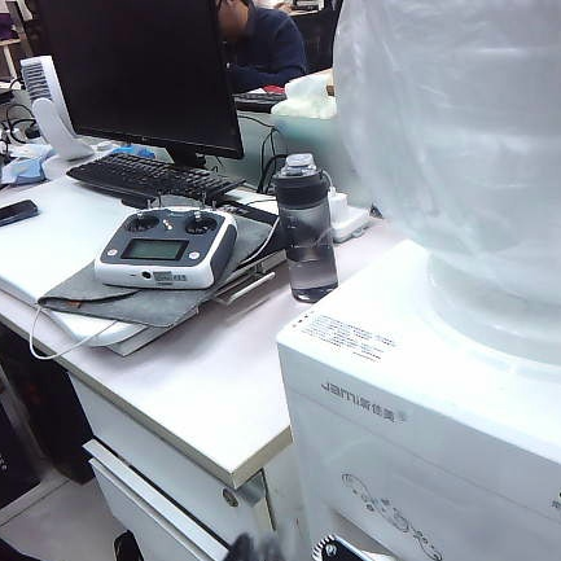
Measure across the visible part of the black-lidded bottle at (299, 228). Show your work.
True size ≈ 6.2 cm
Opposite edges: (284, 231), (329, 224)
Size in pixels = √((329 - 284)² + (231 - 224)²) = 46 px
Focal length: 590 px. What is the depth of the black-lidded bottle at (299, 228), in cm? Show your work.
Distance from the camera = focal length × true size / size in pixels = 590 × 6.2 / 46 = 79.5 cm
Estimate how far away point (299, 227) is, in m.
0.794
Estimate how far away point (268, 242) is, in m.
0.883
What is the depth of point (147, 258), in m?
0.785
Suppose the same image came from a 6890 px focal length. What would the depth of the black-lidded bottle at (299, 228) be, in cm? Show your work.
Distance from the camera = focal length × true size / size in pixels = 6890 × 6.2 / 46 = 928.7 cm
